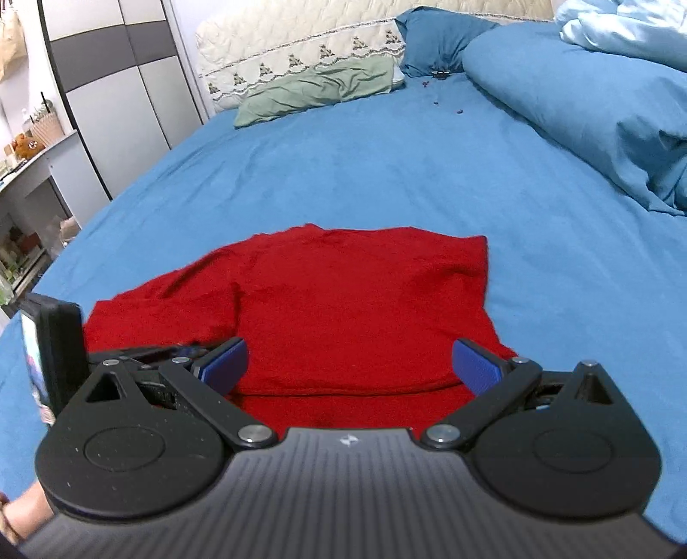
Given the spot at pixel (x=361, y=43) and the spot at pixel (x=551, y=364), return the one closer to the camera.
the spot at pixel (x=551, y=364)

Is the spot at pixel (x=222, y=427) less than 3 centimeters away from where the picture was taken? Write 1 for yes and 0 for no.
0

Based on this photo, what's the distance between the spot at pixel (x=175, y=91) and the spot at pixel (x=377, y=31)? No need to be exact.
roughly 104 centimeters

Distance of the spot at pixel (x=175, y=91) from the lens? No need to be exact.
roughly 121 centimeters

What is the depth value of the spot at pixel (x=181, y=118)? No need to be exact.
roughly 128 centimeters

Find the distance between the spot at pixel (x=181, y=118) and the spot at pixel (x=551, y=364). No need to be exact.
roughly 173 centimeters

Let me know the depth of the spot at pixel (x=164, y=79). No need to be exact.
roughly 116 centimeters

